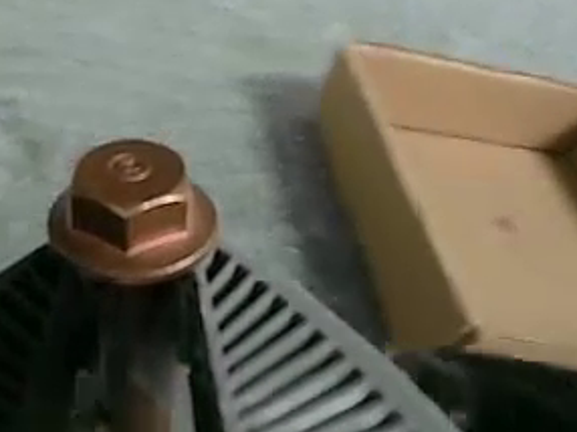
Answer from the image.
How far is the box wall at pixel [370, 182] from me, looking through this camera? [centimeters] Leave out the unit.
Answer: 36.8
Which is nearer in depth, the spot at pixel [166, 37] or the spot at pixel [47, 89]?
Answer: spot at pixel [47, 89]
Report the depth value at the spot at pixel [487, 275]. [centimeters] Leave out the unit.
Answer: 38.7
